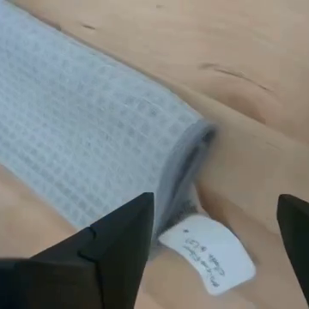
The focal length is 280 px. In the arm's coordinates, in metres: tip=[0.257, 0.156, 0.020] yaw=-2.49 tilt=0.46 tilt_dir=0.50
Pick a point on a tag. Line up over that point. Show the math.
Tag: at (206, 252)
Spot straight below the gripper: (247, 174)
Gap right in the picture: about -0.021 m
Gap up in the picture: about -0.048 m
Picture right, in the arm's axes = (cos(yaw), sin(yaw)) = (cos(-2.49), sin(-2.49)) = (-0.795, -0.606)
Picture up, in the arm's axes = (-sin(yaw), cos(yaw)) = (0.606, -0.795)
Move = gap right * picture right + gap up * picture up = -0.021 * (-0.795, -0.606) + (-0.048) * (0.606, -0.795) = (-0.012, 0.051) m
New position = tip + move = (0.257, 0.156) + (-0.012, 0.051) = (0.245, 0.207) m
Distance to move = sqrt((-0.012)^2 + 0.051^2) = 0.052 m
Lined up before moving (within 0.02 m)? 0.052 >= 0.02, so no
